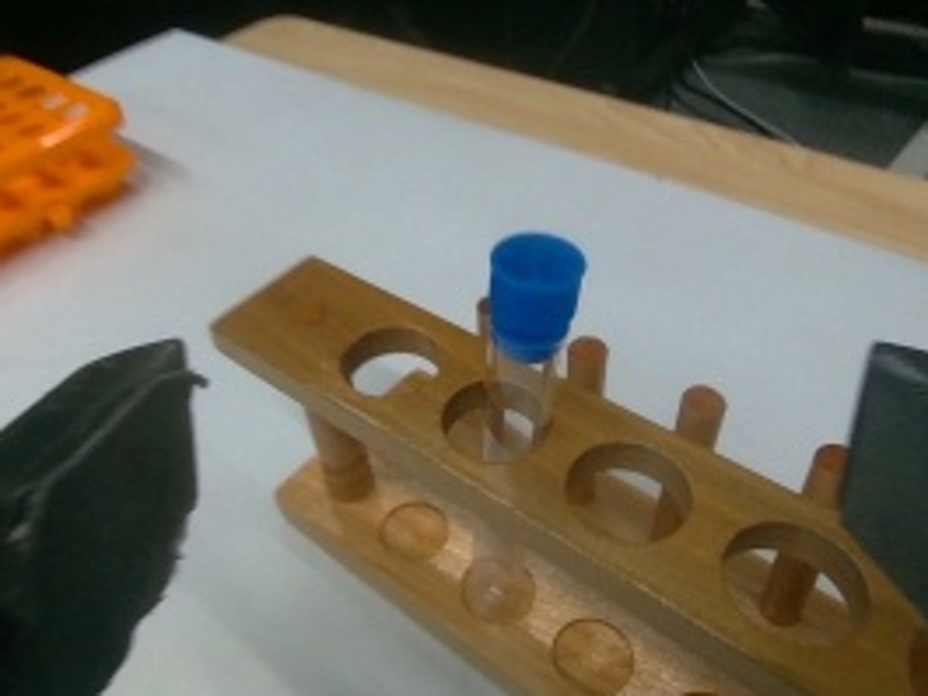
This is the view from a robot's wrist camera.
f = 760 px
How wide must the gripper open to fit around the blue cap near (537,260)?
roughly 1.4 centimeters

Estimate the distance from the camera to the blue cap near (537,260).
Estimated at 12.9 centimeters.

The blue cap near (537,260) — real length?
It comes to about 2.2 centimeters.

